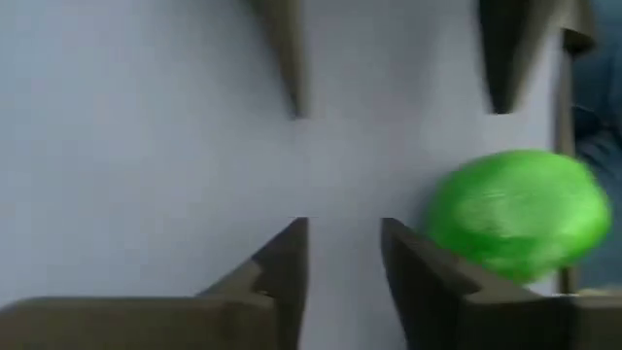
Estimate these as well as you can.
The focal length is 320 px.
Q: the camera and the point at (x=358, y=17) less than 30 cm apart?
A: yes
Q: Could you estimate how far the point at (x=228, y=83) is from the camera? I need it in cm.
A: approximately 13.1 cm
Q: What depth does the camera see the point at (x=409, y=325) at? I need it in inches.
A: approximately 3.2 in
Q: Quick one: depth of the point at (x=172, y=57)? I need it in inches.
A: approximately 4.9 in
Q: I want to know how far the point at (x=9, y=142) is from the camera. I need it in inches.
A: approximately 4.1 in
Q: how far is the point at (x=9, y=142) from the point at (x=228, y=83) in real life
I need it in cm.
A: approximately 7.7 cm
